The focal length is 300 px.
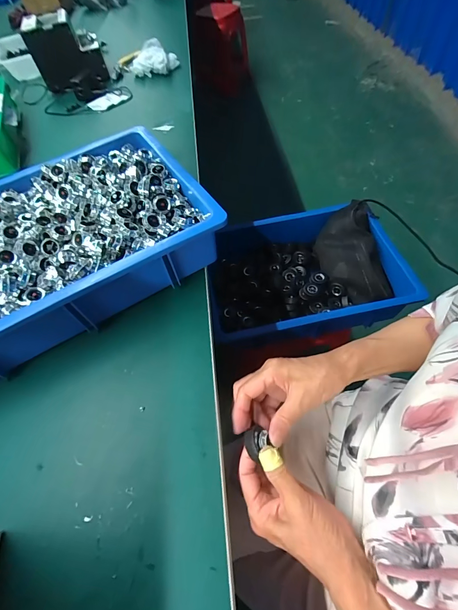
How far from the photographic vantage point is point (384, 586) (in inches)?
10.24

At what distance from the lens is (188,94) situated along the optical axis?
73.2cm

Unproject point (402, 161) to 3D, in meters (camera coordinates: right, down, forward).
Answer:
(0.976, -0.807, 1.681)

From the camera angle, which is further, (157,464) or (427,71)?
(427,71)

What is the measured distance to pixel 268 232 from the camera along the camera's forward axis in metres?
0.768

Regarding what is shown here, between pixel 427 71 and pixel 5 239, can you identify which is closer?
pixel 5 239

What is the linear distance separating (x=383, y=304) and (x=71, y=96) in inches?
36.53

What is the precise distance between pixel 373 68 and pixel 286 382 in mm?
2693

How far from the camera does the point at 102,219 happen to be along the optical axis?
39.4 centimetres

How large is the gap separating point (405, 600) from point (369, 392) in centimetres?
22.8

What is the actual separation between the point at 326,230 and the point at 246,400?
0.523 m

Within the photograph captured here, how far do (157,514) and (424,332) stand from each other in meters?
0.376

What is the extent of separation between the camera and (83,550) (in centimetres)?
29.2

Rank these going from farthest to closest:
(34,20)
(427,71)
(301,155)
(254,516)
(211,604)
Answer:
(427,71) → (301,155) → (34,20) → (254,516) → (211,604)

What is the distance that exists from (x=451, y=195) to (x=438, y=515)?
69.25 inches

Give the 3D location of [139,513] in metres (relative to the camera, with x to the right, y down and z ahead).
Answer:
(-0.089, 0.209, 0.303)

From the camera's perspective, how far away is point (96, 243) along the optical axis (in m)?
0.375

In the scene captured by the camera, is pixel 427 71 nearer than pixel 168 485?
No

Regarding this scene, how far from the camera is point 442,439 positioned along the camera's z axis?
24.5cm

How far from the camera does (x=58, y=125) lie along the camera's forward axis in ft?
2.502

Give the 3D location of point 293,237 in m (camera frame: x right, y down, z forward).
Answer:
(0.172, -0.180, 0.793)

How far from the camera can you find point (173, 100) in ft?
2.393

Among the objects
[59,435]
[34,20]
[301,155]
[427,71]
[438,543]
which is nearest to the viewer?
[438,543]
